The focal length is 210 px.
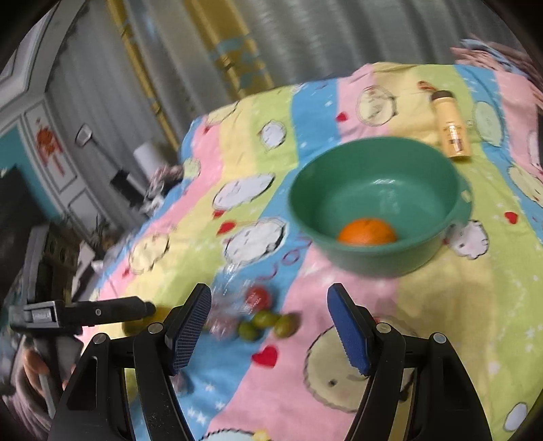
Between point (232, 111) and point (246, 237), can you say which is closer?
point (246, 237)

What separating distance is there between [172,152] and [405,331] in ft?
4.705

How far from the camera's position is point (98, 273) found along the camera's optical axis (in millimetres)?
793

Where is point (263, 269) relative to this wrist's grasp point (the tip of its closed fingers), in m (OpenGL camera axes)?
(-0.010, -0.014, -0.146)

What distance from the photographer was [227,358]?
190mm

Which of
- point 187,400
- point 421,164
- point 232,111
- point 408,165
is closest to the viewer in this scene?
point 187,400

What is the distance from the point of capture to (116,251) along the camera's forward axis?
914 mm

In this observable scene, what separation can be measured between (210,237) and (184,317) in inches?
12.59

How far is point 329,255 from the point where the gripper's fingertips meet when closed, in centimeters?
9.8

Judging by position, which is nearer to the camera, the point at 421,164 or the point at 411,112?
the point at 421,164

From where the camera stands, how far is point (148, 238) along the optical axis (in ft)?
1.622

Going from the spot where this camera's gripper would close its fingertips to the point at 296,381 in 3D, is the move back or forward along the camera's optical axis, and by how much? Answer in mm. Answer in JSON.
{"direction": "forward", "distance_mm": 19}

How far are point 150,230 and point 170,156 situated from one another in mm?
890

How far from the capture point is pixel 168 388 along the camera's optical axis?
4.4cm

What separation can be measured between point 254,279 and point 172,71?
1178mm

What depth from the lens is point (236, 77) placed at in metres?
0.761

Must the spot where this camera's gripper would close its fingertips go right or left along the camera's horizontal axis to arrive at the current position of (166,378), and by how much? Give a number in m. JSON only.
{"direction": "left", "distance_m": 0.034}

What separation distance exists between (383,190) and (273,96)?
1.329 ft

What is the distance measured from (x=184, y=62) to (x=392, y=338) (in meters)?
1.254

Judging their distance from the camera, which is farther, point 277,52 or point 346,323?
point 277,52

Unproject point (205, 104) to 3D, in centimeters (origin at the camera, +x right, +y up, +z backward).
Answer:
(-33.8, 67.3, -92.0)

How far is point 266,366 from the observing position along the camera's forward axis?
0.558ft

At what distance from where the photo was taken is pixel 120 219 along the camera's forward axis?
6.275ft

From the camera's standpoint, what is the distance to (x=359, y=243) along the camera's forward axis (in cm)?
17.6

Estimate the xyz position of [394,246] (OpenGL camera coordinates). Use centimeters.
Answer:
(9.4, -1.1, -13.8)

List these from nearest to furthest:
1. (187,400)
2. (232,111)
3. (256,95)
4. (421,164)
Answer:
(187,400) < (421,164) < (256,95) < (232,111)

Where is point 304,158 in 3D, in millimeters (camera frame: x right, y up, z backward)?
(89, 187, -508)
